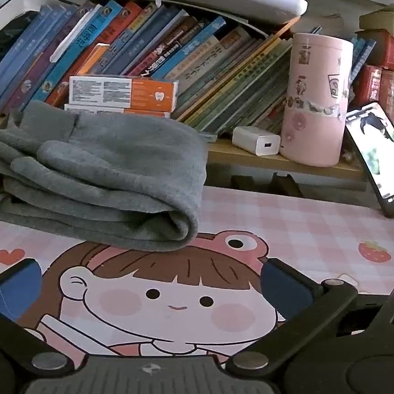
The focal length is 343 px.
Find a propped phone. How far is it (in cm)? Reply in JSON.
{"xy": [385, 159], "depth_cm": 36.8}
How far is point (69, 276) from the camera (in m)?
0.23
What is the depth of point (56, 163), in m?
0.27
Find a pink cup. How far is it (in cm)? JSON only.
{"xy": [316, 100], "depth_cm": 36.0}
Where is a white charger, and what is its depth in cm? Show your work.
Pixel: (254, 141)
Edge pixels: (232, 133), (279, 149)
Span in the image = sqrt((279 - 232)**2 + (149 - 133)**2) = 50 px
True span ~ 6.5 cm
Distance = focal length * true span / span in the image = 343 * 6.5 / 50 = 44.6 cm
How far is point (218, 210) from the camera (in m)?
0.35
